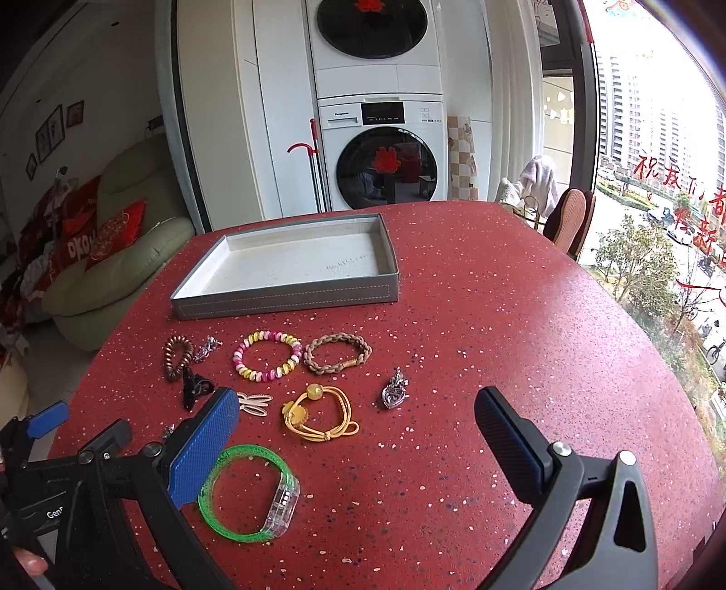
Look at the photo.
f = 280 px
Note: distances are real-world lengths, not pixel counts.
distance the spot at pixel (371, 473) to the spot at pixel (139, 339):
36 cm
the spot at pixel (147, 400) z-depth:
22 cm
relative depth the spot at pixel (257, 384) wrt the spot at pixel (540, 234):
-20 cm
